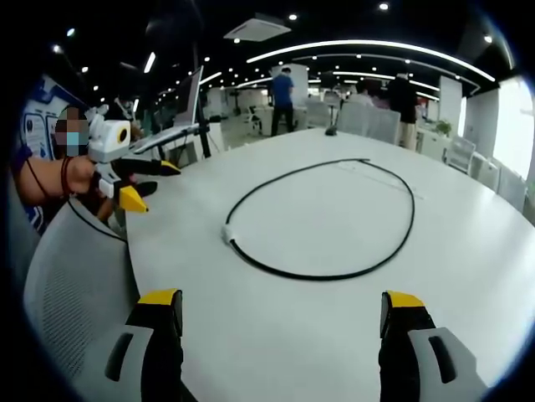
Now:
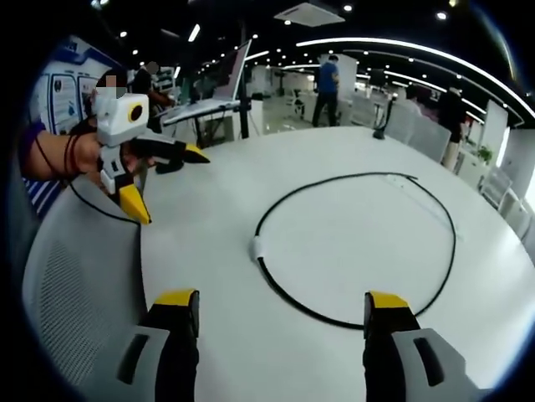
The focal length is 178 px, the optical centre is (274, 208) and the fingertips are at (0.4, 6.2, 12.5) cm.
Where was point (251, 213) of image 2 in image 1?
[221, 211]
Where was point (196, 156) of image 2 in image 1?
[169, 169]
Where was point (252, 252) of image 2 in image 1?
[225, 238]
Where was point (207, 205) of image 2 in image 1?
[183, 213]
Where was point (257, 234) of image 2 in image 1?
[228, 223]
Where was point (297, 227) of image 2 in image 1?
[261, 213]
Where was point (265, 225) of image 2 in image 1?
[234, 215]
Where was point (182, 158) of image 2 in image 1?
[159, 173]
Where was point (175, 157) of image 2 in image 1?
[153, 172]
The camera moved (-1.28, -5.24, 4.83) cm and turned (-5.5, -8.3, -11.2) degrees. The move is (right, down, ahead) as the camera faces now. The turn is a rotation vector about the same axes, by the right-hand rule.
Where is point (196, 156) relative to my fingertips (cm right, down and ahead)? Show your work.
Match in image 1: (169, 169)
Lens distortion: too large to triangulate
Estimated depth ≈ 25.7 cm
Right of the camera ≈ -12.7 cm
Down from the camera ≈ -8.5 cm
From the fingertips = (right, down, depth) − fingertips = (-12.7, -8.5, 25.7) − (0.4, 6.2, 12.5) = (-13.1, -14.7, 13.2) cm
Would closing now pinch that exact spot? no
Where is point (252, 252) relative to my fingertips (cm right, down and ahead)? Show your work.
Match in image 1: (225, 238)
Lens distortion: small
Without the rotation = (225, 238) rotated by (5.5, 8.3, 11.2) degrees = (249, 213)
Disparity in y = 213 − 252 = -39 px
Pixels from centre = 213 − 208 = 5 px
Depth = (focal length × move down − pixels from centre × move ahead) / disparity = (178 × (-5.24) − 5 × 4.83) / (-39) = (-932.72 − 24.15) / (-39) = -956.87 / (-39) = 24.5 cm
Right of the camera ≈ -3.2 cm
Down from the camera ≈ 6.2 cm
From the fingertips = (right, down, depth) − fingertips = (-3.2, 6.2, 24.5) − (0.4, 6.2, 12.5) = (-3.6, 0.0, 12.0) cm
Would closing now pinch that exact spot? no
